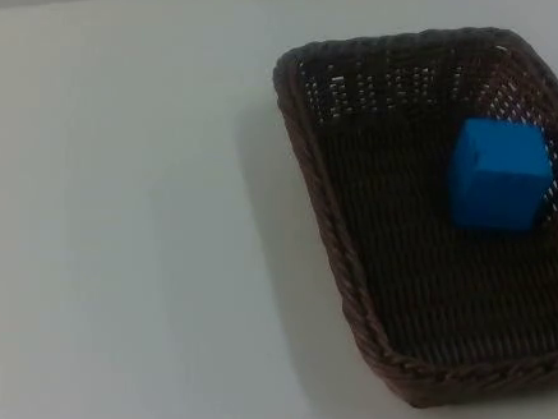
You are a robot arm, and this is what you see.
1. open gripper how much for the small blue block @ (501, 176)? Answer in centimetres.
6.8 centimetres, roughly.
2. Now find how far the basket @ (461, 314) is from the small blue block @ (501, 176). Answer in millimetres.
Estimated: 90 millimetres.
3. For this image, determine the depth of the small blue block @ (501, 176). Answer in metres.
The camera is 0.489 metres from the small blue block @ (501, 176).
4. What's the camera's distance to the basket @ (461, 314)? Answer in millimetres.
That's 481 millimetres.
